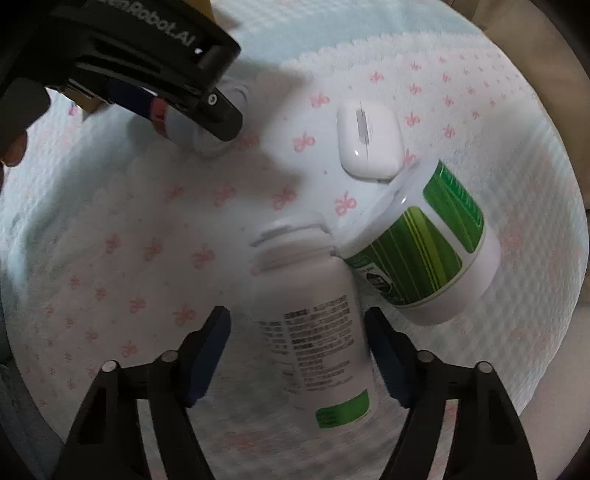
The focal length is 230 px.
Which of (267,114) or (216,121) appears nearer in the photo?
(216,121)

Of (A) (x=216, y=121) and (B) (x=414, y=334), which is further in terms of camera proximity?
(B) (x=414, y=334)

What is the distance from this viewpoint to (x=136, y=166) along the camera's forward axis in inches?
4.66

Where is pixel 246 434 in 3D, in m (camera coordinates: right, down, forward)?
(-0.030, 0.112, 0.104)

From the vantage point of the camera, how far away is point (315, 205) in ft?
0.392

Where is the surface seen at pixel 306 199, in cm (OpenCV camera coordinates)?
(0.6, -2.8, 12.0)

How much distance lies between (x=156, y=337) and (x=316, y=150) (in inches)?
5.65

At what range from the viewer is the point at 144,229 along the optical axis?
113 mm

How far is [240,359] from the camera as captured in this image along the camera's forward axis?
0.359 ft

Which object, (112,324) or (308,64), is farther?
(308,64)

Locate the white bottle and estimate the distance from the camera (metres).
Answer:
(313, 332), 0.087 metres

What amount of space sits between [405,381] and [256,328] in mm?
76

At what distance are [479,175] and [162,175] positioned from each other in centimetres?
22.4

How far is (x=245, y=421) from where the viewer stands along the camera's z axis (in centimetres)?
10.5

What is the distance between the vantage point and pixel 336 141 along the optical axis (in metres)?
0.122

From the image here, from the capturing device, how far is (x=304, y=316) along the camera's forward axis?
0.285 ft

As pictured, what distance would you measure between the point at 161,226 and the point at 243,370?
0.304 feet

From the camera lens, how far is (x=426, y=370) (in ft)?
0.206
